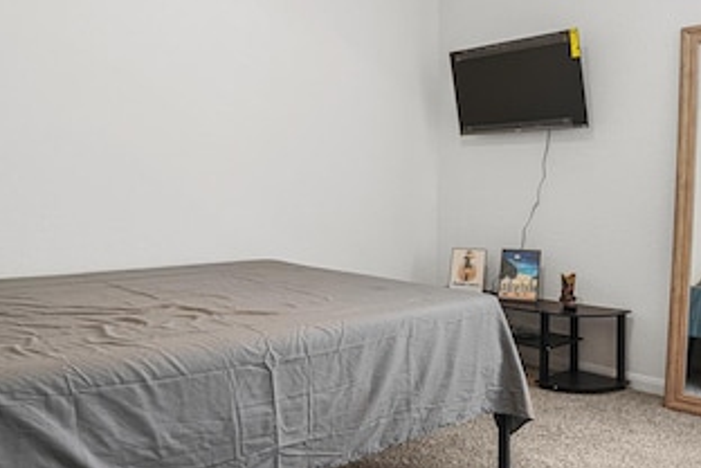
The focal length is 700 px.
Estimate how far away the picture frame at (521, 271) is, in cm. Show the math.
Edge pixels: (518, 248), (518, 300)
Physical span ≈ 32.0 cm
Span in the image = 300 - 248 = 52 px
Distance from the camera = focal length * physical span / span in the image = 700 * 32.0 / 52 = 430.8 cm
